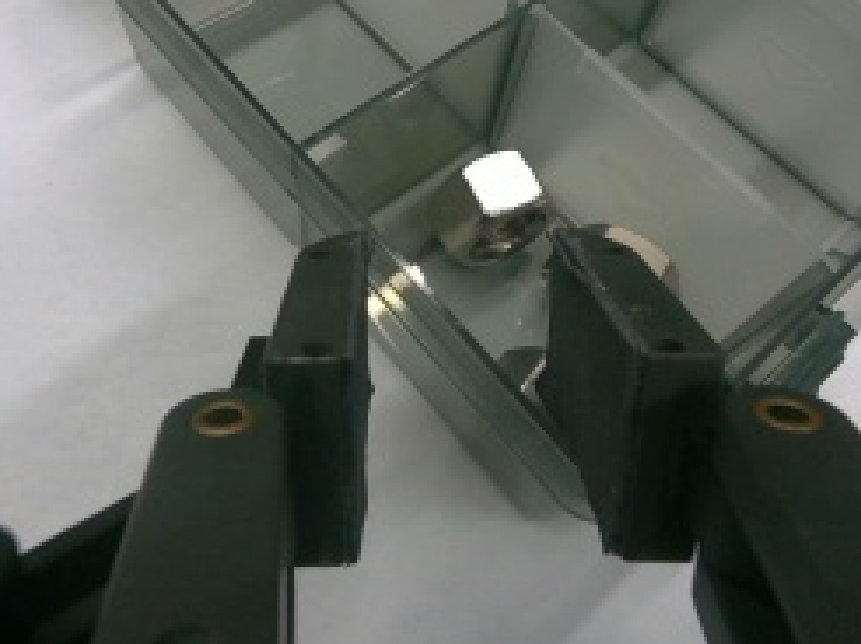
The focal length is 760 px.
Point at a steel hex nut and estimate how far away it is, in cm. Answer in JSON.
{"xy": [488, 208], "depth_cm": 12.3}
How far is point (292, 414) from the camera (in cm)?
6.8
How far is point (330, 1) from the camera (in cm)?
17.9
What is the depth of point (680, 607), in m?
0.124
